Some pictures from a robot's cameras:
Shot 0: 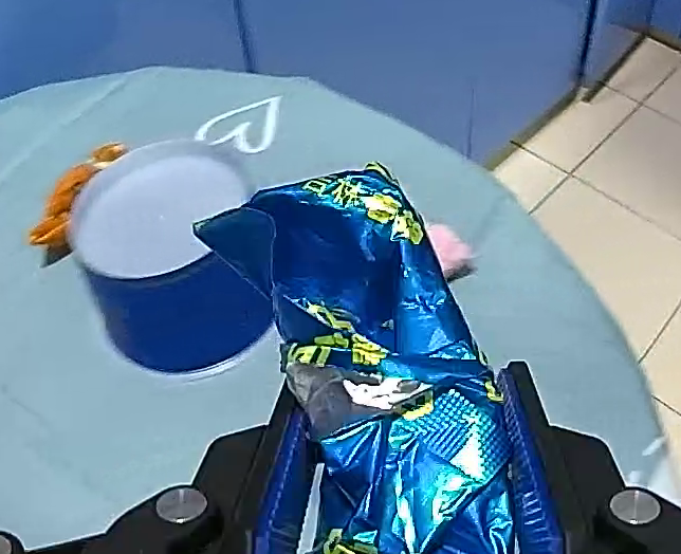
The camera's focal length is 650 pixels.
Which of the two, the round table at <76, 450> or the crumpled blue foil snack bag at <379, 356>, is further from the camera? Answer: The round table
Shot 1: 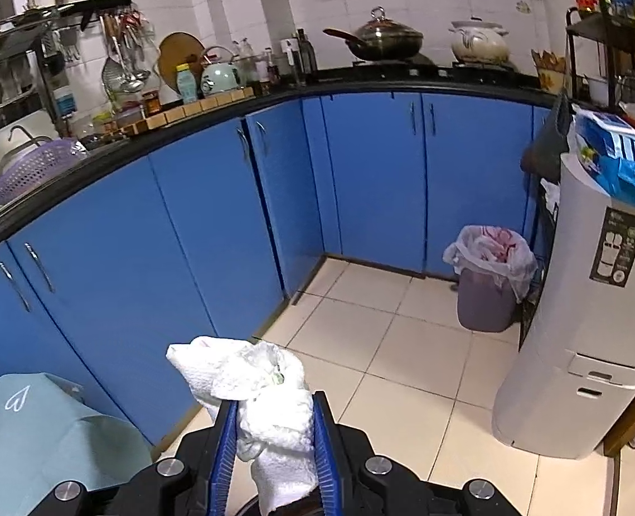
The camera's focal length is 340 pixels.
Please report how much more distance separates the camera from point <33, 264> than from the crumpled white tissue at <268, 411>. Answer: Approx. 37.5 cm
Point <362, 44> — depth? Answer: Approx. 112.1 cm
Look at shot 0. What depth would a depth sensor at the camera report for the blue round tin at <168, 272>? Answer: Approx. 21.0 cm
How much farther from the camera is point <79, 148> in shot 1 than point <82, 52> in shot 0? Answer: 24.4 cm
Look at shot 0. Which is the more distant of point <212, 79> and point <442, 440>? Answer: Point <212, 79>
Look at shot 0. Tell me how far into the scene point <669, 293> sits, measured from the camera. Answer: Approx. 94.0 cm
